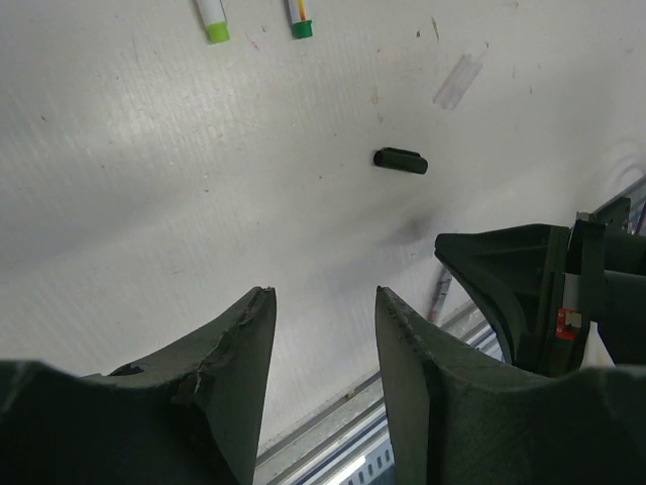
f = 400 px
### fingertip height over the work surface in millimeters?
94 mm

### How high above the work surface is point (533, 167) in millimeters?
0 mm

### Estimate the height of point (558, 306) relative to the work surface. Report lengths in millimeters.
121 mm

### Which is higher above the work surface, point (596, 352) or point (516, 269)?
Point (596, 352)

